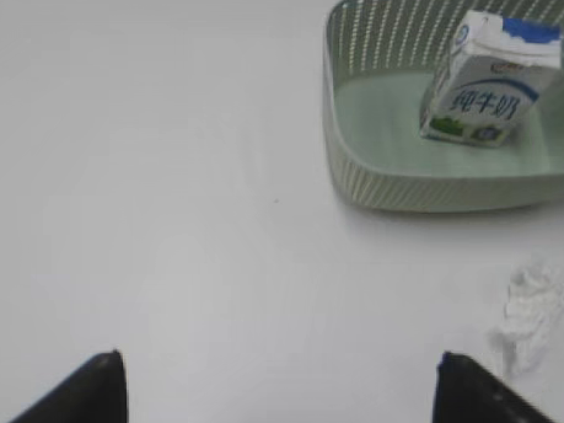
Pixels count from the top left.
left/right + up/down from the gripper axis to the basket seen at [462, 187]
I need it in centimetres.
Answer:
right: 12.5cm; down: 3.8cm
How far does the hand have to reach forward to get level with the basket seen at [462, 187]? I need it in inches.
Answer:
11.4in
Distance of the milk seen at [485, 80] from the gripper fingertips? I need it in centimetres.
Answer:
36.1cm
